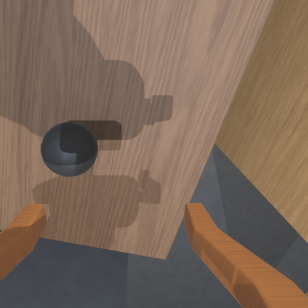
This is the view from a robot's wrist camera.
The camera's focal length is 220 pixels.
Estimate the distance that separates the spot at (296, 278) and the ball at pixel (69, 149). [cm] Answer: approx 203.4 centimetres
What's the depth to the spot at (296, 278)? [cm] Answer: 164.6 centimetres, roughly.
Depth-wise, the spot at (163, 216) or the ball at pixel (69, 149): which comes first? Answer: Should be the ball at pixel (69, 149).
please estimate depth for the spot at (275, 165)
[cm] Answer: About 66.2 centimetres from the camera.
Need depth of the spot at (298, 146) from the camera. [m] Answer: 0.597 metres from the camera.
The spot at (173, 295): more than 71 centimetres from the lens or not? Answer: Yes.
